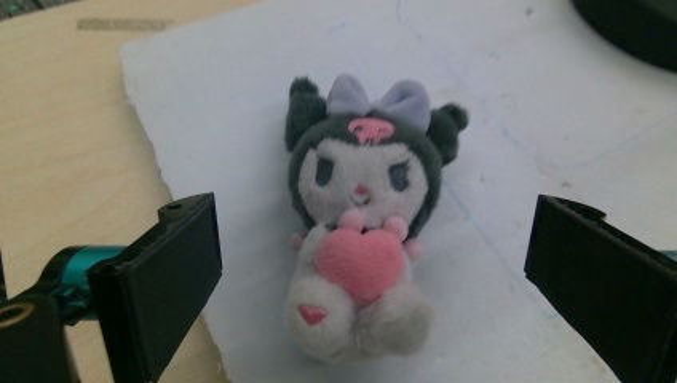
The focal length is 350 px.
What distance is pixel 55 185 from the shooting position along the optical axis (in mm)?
188

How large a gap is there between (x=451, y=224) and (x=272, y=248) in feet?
0.300

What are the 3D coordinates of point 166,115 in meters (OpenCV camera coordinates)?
(-0.099, -0.044, 0.198)

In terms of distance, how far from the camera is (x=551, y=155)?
0.200 m

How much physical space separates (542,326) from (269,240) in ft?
0.441

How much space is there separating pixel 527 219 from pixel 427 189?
0.082 meters

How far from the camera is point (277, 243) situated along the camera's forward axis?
170 millimetres

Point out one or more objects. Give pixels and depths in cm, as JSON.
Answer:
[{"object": "plush", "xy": [363, 216], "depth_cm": 12.7}]

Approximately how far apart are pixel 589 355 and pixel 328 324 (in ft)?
0.426

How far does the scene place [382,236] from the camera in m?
0.118

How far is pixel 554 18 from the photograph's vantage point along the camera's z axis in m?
0.252

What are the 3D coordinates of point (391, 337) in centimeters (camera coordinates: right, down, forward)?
(1.7, 4.6, 10.9)

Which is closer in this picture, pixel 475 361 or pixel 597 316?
pixel 597 316

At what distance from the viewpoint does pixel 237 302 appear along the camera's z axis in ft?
0.516

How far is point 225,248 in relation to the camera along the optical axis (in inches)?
6.60

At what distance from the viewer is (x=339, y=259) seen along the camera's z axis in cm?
11.3

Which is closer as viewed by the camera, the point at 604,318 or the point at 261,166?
the point at 604,318

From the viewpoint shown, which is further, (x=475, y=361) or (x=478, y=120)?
(x=478, y=120)
